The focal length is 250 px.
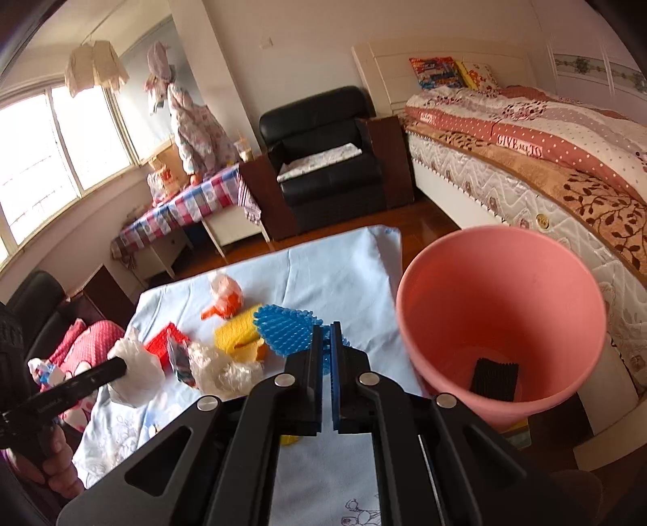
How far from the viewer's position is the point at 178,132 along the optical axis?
4.237 ft

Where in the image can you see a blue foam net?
(286, 327)

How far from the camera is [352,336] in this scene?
0.250 m

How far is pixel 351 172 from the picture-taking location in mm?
1260

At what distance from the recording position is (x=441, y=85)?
1.289 m

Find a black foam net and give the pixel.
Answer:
(493, 378)

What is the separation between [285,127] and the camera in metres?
1.573

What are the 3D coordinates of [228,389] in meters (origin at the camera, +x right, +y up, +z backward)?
(-0.089, -0.114, -0.199)

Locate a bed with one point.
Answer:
[546, 162]

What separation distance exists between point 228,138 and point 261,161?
66.1 centimetres

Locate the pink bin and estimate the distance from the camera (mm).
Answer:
[501,324], 299 mm

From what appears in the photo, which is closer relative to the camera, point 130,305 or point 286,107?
point 130,305

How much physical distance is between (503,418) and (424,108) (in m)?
1.335

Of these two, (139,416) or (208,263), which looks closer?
(139,416)

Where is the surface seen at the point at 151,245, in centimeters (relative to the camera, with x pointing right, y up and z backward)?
(-130.2, 16.1, -153.7)

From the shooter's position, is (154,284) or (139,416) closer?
(139,416)

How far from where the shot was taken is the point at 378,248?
0.333 metres

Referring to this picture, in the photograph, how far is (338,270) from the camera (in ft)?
1.106

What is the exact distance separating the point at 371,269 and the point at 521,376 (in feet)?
1.008

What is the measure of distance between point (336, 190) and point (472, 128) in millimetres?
800

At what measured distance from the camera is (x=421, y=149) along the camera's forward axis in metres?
1.065
